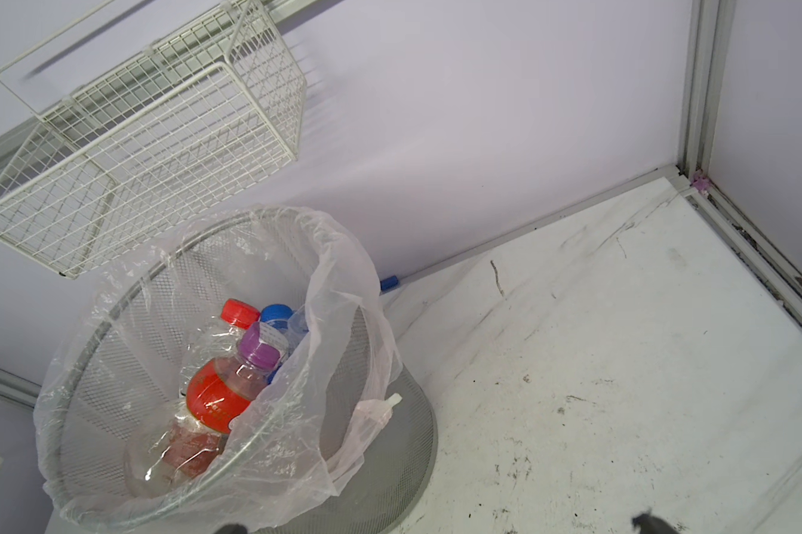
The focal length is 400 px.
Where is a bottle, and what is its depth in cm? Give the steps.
Position in the image: (230, 380)
Endpoints: (198, 420), (262, 340)
Apparent size = √((262 - 198)² + (420 - 340)²) = 102 px
Physical size ≈ 6.9 cm
Distance = focal length · physical size / apparent size = 400 · 6.9 / 102 = 27.1 cm
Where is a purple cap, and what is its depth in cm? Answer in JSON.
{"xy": [258, 353], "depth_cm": 29.2}
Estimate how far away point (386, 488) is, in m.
0.412
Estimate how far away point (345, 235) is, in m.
0.320
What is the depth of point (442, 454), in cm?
48.8
